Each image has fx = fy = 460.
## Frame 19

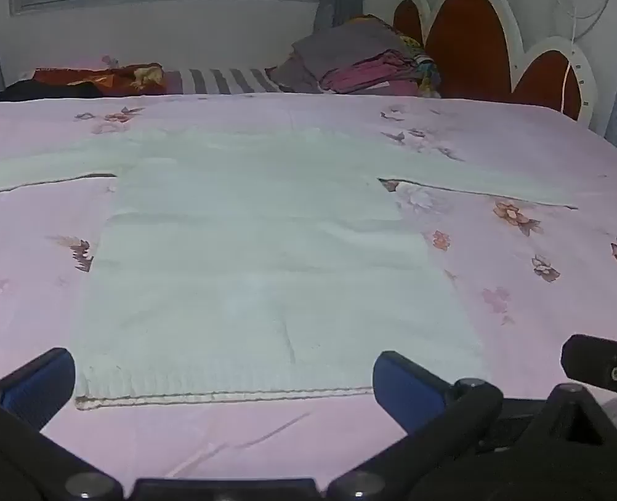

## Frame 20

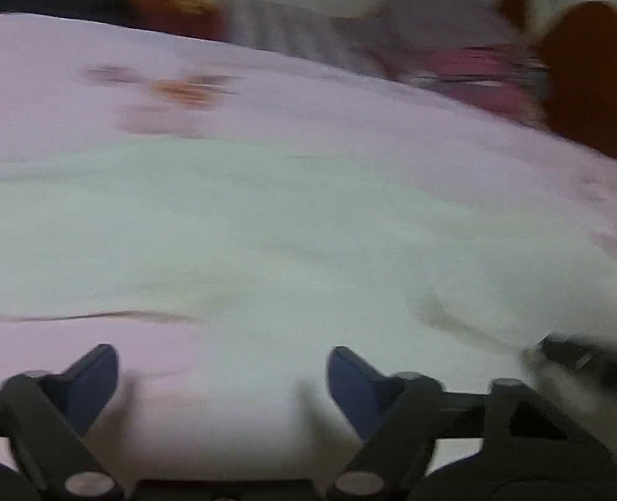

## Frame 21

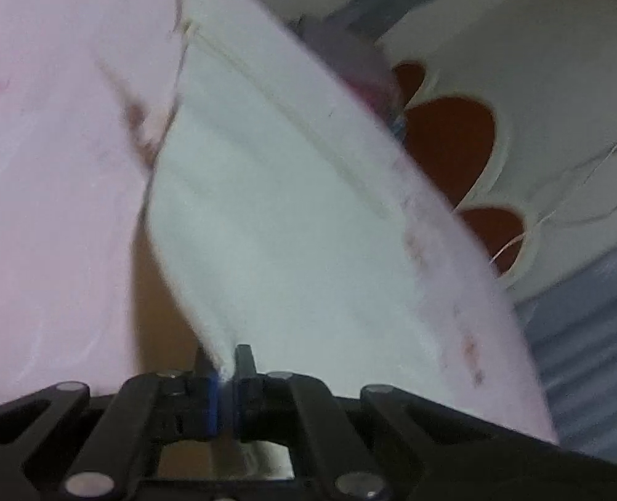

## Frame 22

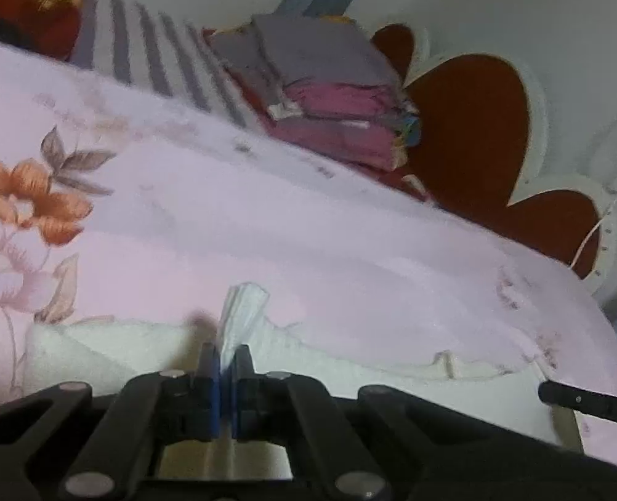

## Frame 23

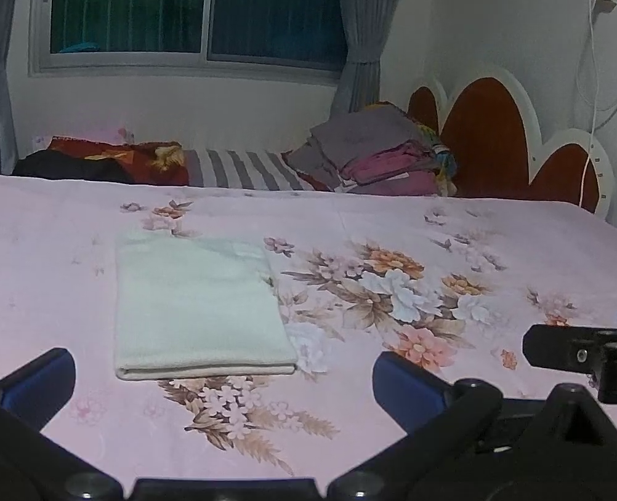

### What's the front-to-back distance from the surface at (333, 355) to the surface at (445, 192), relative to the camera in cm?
138.4cm

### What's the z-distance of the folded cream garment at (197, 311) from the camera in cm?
44.6cm

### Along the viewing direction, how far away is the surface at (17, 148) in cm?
184.6cm

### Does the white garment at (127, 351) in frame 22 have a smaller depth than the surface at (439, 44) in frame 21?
yep

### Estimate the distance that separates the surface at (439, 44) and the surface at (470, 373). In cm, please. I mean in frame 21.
209.6cm

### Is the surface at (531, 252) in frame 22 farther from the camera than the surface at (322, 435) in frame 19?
yep

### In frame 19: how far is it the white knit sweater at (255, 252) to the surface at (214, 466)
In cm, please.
23.7cm

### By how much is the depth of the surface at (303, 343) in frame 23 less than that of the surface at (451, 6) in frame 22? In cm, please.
113.0cm

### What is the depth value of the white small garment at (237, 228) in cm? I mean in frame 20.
27.3cm

